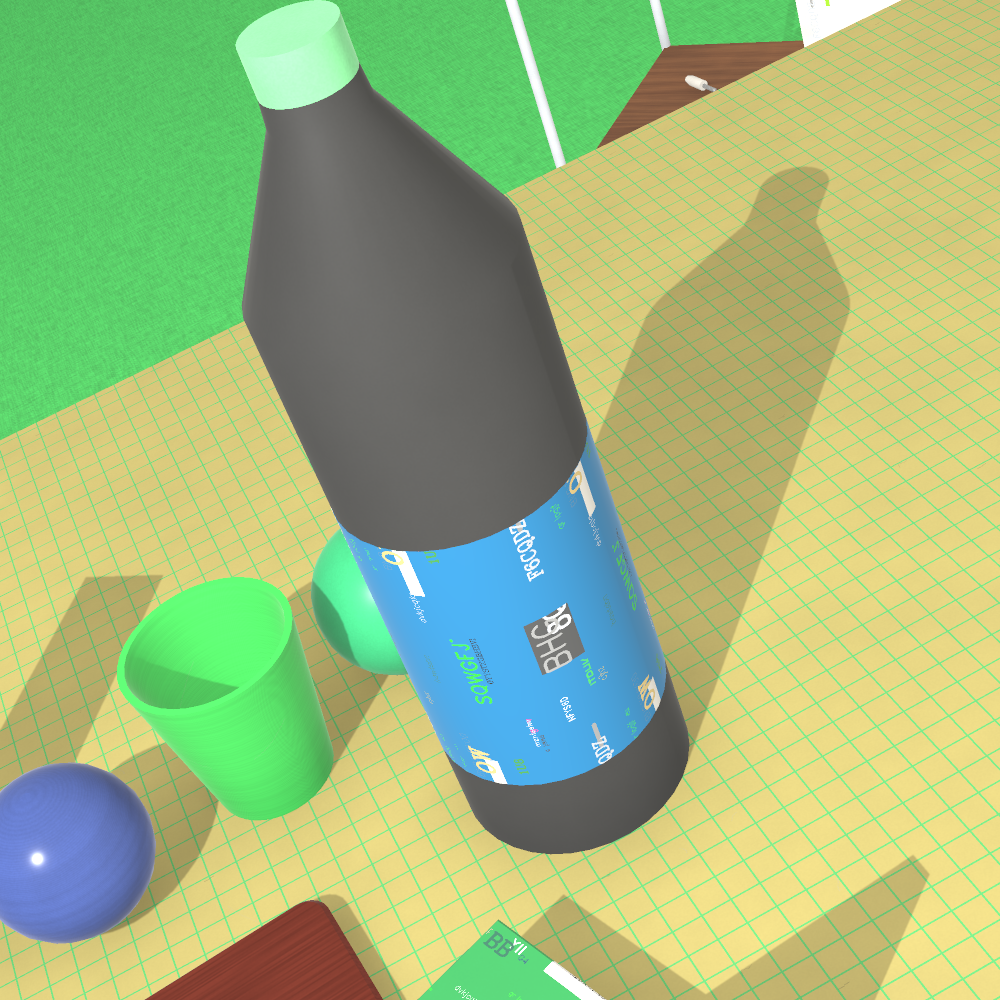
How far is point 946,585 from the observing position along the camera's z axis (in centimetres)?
68.9

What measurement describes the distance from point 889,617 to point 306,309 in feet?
0.960

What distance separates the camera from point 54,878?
2.088 ft

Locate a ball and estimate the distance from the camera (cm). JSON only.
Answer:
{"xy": [72, 852], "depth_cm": 63.8}

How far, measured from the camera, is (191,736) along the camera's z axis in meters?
0.655

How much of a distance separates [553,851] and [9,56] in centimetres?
338.6

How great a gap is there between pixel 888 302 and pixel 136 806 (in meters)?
0.413

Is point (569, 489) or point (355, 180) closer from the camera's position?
point (355, 180)

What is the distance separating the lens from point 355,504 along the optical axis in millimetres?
547

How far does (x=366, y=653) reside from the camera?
2.307 feet

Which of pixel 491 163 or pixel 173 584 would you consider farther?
pixel 491 163

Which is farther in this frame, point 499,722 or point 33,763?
point 33,763

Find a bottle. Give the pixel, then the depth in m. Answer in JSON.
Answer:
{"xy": [453, 449], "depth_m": 0.523}

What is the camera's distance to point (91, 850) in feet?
2.103

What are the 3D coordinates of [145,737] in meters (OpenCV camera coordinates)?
(-0.150, 0.101, 0.754)

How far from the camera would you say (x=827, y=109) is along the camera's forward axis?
973 millimetres

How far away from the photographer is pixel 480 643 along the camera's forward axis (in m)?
0.574

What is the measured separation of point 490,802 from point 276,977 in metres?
0.097

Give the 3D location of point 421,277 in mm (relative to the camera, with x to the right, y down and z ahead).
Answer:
(-22, -62, 495)
